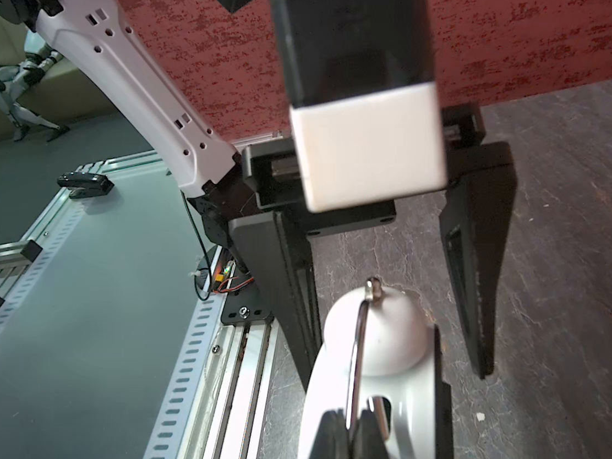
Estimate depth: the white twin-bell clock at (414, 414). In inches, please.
I'd estimate 4.3 in.
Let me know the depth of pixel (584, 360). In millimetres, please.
The depth is 317 mm.
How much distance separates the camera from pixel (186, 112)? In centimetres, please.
It's roughly 39.3 cm from the lens.
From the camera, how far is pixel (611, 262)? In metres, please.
Around 0.362 m.
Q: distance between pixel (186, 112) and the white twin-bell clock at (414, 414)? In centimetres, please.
It's about 36.1 cm.
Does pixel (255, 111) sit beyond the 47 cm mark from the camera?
yes
